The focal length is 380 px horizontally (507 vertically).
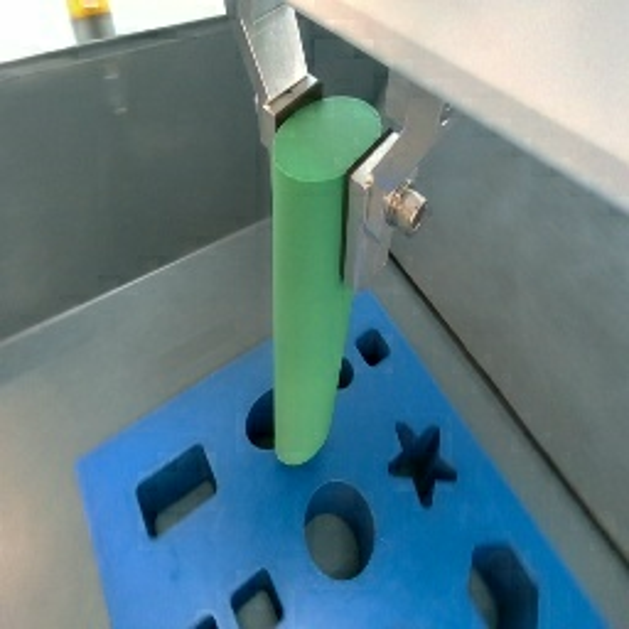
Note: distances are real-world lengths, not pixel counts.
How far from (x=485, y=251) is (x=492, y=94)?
1.010ft

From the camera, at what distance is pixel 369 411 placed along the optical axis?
0.27m

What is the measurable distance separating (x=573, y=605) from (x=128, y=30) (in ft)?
1.39

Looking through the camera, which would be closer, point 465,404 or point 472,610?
point 472,610

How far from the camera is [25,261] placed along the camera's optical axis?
0.31 m

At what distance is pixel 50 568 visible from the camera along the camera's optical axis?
0.25m

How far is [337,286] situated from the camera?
137mm

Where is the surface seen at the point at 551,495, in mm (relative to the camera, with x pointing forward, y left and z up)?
(301, -193, -108)

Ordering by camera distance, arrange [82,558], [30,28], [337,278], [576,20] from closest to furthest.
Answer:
1. [576,20]
2. [337,278]
3. [82,558]
4. [30,28]

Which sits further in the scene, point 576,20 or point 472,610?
point 472,610

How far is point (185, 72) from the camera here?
1.046 feet

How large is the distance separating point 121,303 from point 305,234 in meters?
0.29

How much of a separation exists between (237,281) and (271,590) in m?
0.22

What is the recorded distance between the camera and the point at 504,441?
32.0 centimetres

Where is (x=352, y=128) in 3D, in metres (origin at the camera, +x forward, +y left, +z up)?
(0.121, -0.014, 0.044)

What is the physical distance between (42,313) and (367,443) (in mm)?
290

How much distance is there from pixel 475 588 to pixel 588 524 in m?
0.11

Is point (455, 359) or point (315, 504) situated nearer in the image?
point (315, 504)

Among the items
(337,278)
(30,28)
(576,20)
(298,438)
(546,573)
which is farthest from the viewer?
(30,28)

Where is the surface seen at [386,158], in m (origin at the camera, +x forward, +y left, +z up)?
(0.105, -0.022, 0.032)

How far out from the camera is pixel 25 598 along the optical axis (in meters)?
0.24

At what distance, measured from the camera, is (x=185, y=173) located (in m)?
0.35

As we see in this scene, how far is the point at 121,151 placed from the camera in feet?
1.04
